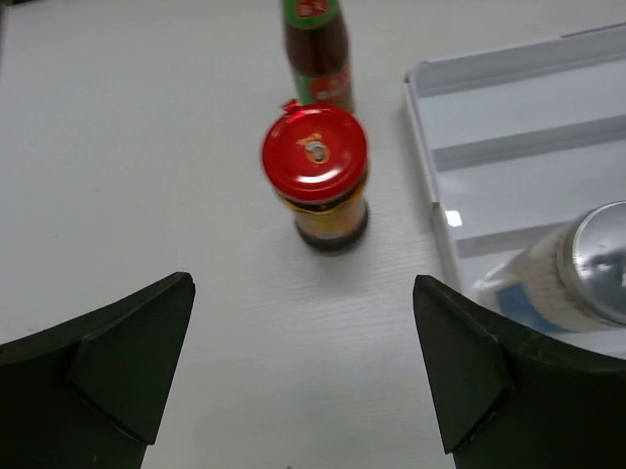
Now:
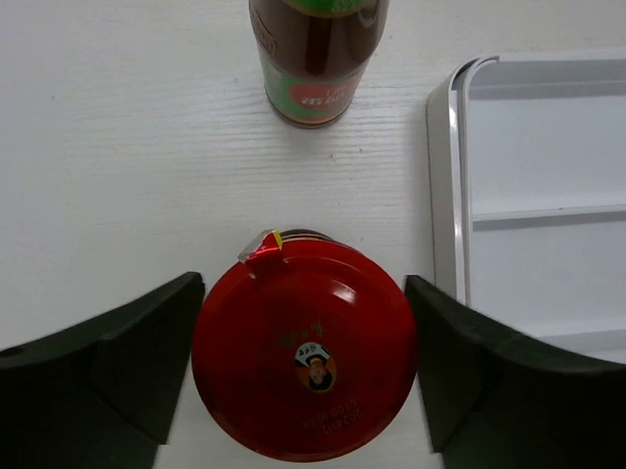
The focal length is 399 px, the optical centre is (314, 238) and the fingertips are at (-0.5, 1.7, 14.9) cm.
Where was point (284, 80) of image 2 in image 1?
[306, 80]
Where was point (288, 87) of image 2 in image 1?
[309, 87]
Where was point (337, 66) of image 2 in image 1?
[329, 64]
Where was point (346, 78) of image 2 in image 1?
[336, 72]
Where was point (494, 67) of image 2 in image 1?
[428, 69]
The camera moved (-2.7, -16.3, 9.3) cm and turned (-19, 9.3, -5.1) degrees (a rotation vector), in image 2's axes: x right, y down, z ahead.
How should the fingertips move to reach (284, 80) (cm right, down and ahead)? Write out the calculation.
Match in image 1: (306, 80)
Lens distortion: small
Without the rotation = (306, 80) rotated by (19, -9.3, 5.1) degrees = (255, -112)
Parallax in y = -112 - 80 = -192 px
Pixels from centre = -112 - 238 = -350 px
Depth = (focal length · move down - pixels from centre · move ahead) / parallax = (399 · (-16.3) - (-350) · 9.3) / (-192) = (-6503.7 - (-3255)) / (-192) = -3248.7 / (-192) = 16.9 cm
Right of the camera = (x - centre x) · depth / focal length = (284 - 314) · 16.9 / 399 = -1.3 cm
Down from the camera = (y - centre y) · depth / focal length = (80 - 238) · 16.9 / 399 = -6.7 cm
Offset = (right, down, depth) - fingertips = (-1.3, -6.7, 16.9) - (-0.5, 1.7, 14.9) = (-0.8, -8.4, 2.0) cm
Between the fingers? no
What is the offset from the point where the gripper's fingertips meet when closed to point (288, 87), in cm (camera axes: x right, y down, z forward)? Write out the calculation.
Match in image 1: (309, 87)
Lens distortion: small
Without the rotation = (309, 87) rotated by (19, -9.3, 5.1) degrees = (258, -101)
Parallax in y = -101 - 87 = -188 px
Pixels from centre = -101 - 238 = -339 px
Depth = (focal length · move down - pixels from centre · move ahead) / parallax = (399 · (-16.3) - (-339) · 9.3) / (-188) = (-6503.7 - (-3152.7)) / (-188) = -3351 / (-188) = 17.8 cm
Right of the camera = (x - centre x) · depth / focal length = (288 - 314) · 17.8 / 399 = -1.2 cm
Down from the camera = (y - centre y) · depth / focal length = (87 - 238) · 17.8 / 399 = -6.7 cm
Offset = (right, down, depth) - fingertips = (-1.2, -6.7, 17.8) - (-0.5, 1.7, 14.9) = (-0.7, -8.4, 2.9) cm
Between the fingers? no
